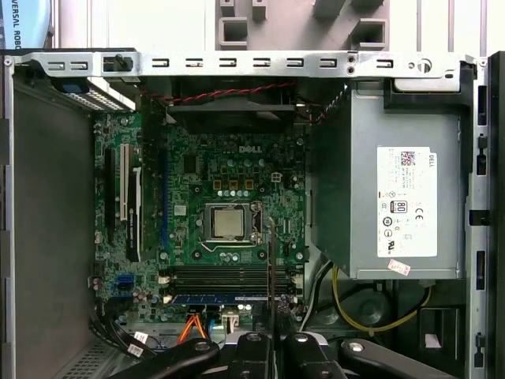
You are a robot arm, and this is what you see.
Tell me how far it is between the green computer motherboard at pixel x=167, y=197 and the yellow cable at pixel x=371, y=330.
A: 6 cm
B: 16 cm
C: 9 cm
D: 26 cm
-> D
